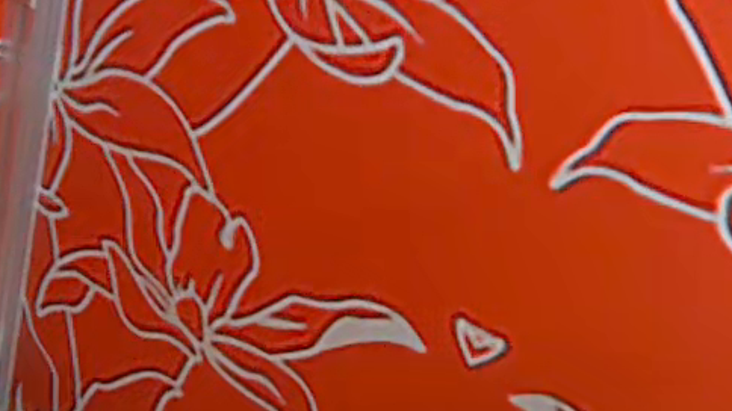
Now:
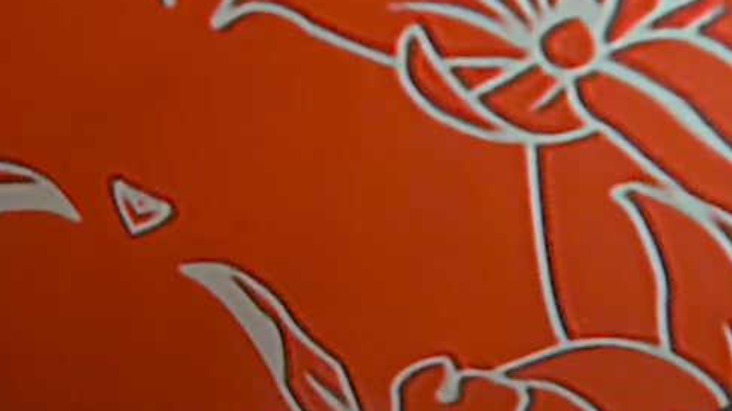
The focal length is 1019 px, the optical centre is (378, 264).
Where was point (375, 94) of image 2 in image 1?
[697, 246]
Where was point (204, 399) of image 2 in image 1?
out of view
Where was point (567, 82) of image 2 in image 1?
out of view
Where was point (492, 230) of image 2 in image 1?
out of view
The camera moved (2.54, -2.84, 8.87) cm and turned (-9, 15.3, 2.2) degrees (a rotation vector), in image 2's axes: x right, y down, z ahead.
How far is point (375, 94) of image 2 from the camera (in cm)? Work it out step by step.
Match in image 1: (697, 246)
Lens distortion: small, but non-square pixels can throw off triangulation
Depth by eye ≈ 58.3 cm
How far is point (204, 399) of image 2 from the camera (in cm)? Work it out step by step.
Match in image 1: out of view, so can't triangulate
Depth by eye ≈ 69.3 cm
